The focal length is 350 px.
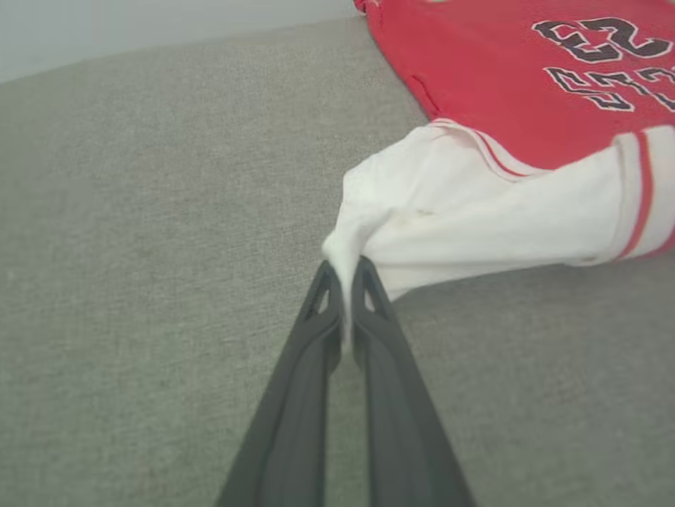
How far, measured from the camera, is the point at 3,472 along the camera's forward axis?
0.426 feet

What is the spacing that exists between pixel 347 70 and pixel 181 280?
189mm

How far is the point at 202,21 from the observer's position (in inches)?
18.42

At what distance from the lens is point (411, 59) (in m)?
0.25

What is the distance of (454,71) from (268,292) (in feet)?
0.66

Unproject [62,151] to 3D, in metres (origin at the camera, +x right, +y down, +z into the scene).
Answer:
(-0.181, -0.067, 0.229)

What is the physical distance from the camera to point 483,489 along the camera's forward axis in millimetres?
116

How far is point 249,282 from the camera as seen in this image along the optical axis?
0.523 ft

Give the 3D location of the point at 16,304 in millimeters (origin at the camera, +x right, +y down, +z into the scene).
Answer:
(-152, 24, 166)

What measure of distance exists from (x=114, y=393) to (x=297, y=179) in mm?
127

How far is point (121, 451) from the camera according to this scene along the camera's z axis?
13.0 cm

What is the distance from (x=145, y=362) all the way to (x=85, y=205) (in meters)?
0.11

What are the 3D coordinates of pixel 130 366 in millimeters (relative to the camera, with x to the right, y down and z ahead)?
(-85, 46, 145)

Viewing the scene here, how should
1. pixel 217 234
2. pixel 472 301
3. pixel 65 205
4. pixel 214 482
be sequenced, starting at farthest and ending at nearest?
pixel 65 205, pixel 217 234, pixel 472 301, pixel 214 482

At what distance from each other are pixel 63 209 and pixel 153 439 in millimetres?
143

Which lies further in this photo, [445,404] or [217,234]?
[217,234]

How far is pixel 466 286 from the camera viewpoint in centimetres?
15.0

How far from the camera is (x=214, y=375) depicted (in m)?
0.14

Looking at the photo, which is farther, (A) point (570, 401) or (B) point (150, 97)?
(B) point (150, 97)

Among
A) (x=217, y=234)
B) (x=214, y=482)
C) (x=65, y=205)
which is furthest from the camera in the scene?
(x=65, y=205)

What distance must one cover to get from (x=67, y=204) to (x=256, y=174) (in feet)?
0.36

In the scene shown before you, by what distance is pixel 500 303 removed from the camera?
14.5 cm

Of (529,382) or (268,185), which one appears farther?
(268,185)
